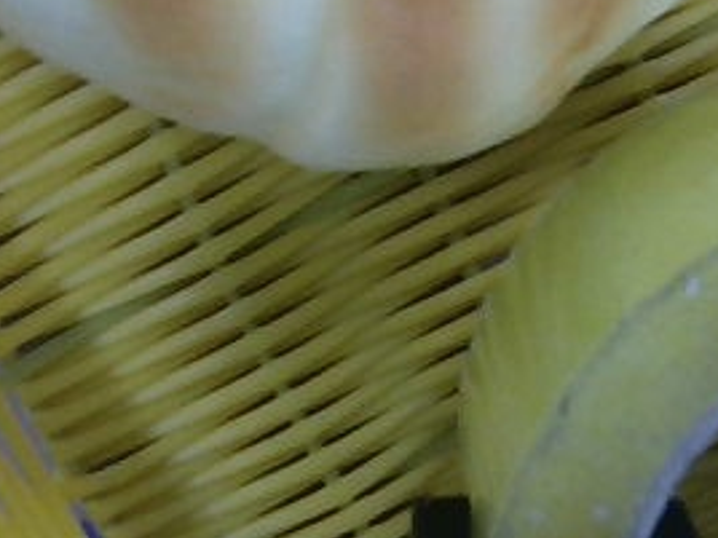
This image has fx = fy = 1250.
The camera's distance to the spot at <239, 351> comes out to 191 mm.
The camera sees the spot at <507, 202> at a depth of 187 mm.
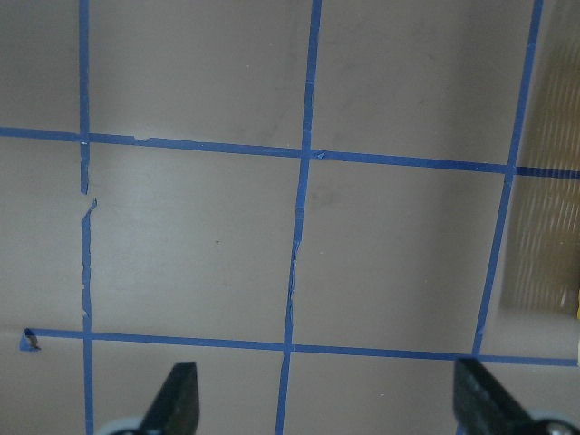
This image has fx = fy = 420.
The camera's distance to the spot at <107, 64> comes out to 448 mm.
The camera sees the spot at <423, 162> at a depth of 480 mm.
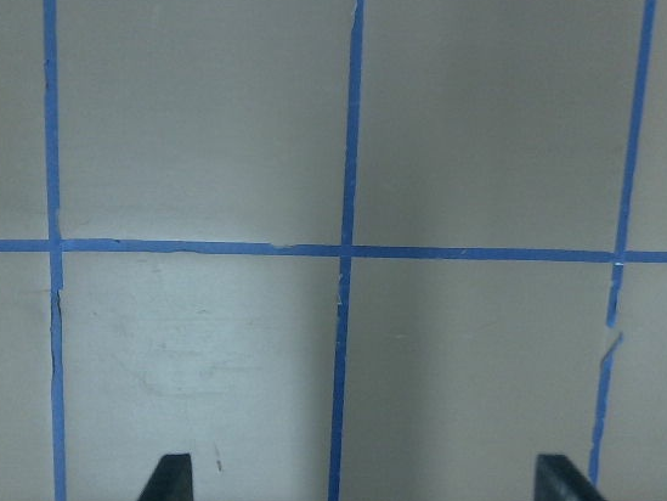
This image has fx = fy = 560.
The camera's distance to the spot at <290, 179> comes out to 468 mm.
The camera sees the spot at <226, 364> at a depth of 481 mm.
